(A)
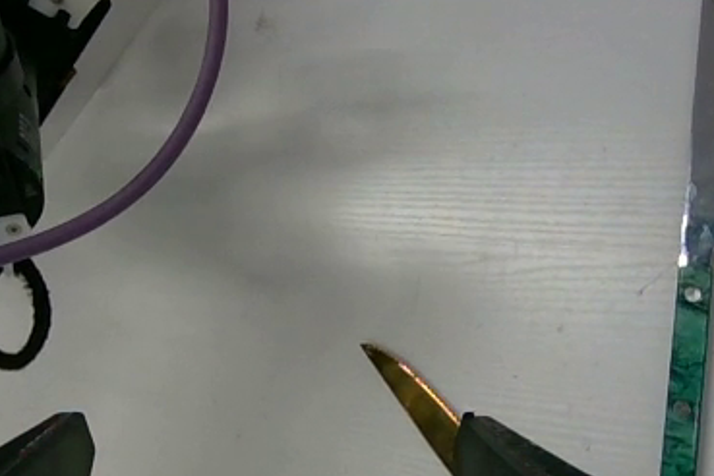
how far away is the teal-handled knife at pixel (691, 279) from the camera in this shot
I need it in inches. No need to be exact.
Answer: 12 in
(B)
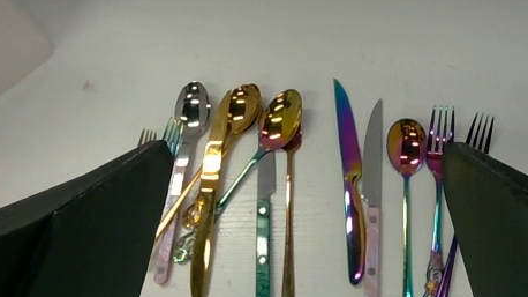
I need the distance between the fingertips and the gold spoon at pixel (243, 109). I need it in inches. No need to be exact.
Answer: 13 in
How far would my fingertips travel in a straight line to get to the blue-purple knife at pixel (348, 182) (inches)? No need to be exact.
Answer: 12 in
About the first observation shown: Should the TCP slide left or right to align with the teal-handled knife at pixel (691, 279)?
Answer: right
